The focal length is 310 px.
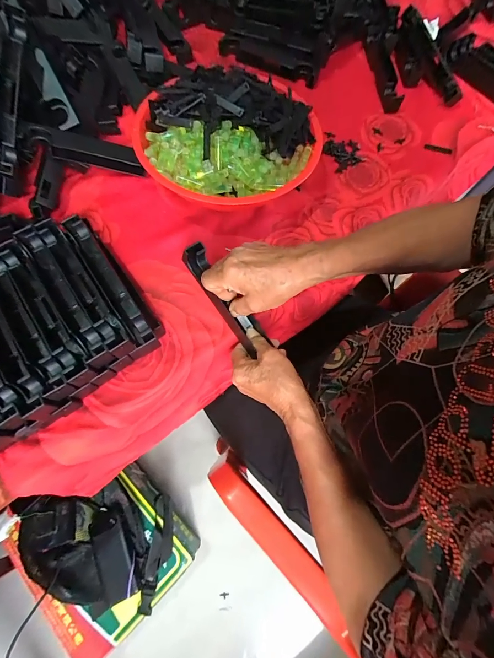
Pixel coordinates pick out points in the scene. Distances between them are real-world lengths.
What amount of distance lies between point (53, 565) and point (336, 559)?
0.68 metres

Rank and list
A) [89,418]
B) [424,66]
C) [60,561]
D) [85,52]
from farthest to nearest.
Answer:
[60,561]
[424,66]
[85,52]
[89,418]

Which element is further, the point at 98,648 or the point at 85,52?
the point at 98,648

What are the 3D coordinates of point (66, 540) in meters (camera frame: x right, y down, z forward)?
(-0.398, 0.468, 0.690)

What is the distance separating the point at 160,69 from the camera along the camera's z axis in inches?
20.18

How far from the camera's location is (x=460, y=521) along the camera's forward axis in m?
0.16

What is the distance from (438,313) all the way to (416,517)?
0.501 ft

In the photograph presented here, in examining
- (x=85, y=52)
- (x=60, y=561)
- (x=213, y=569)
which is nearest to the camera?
(x=85, y=52)

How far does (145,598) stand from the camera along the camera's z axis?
63.0 centimetres

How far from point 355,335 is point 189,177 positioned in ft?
1.01

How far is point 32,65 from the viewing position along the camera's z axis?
41.4cm

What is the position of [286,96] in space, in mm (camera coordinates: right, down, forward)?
(57, -334, 448)

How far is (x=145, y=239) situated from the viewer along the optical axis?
442 mm

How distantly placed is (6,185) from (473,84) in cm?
81.0

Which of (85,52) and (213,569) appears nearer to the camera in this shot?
(85,52)

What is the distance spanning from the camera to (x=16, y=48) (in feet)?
1.30

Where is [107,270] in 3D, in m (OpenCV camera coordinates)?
(-0.169, -0.070, 0.378)

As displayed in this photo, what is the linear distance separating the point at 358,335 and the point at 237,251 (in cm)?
20.1

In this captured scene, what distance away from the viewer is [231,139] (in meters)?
0.42

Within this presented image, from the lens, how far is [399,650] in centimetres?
20.2

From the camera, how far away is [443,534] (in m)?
0.17

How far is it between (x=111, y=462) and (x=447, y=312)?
16.13 inches

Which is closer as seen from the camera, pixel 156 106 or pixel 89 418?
pixel 89 418
